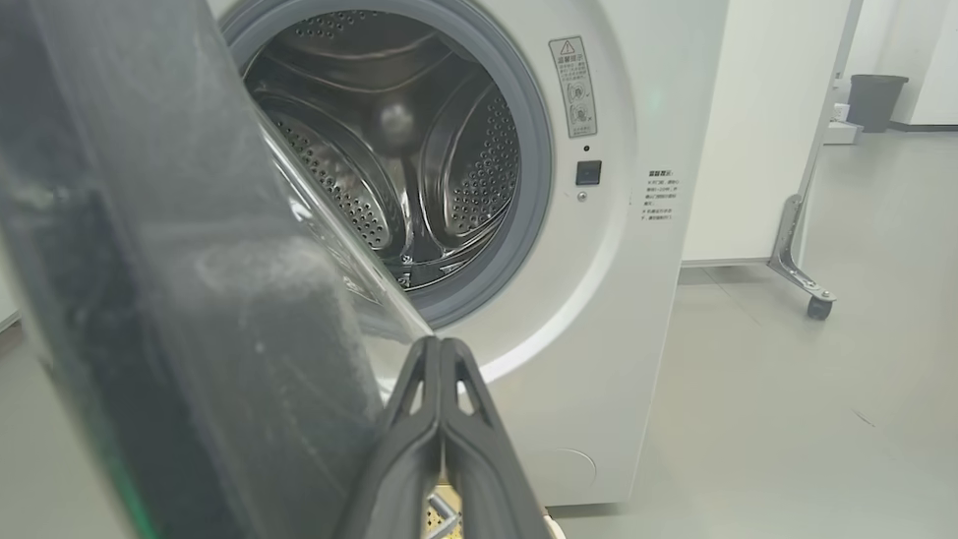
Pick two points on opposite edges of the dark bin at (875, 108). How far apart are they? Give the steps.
Actual size: about 30.6 cm
Endpoints: (873, 132), (878, 75)
Size in the image = sqrt((878 - 873)^2 + (132 - 75)^2) = 57 px
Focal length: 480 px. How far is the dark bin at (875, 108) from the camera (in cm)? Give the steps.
Depth = focal length * actual size / size in the image = 480 * 30.6 / 57 = 257.7 cm
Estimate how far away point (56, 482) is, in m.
0.75
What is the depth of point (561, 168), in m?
0.44
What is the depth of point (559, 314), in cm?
50.6
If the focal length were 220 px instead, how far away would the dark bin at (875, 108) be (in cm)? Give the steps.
Depth = focal length * actual size / size in the image = 220 * 30.6 / 57 = 118.1 cm
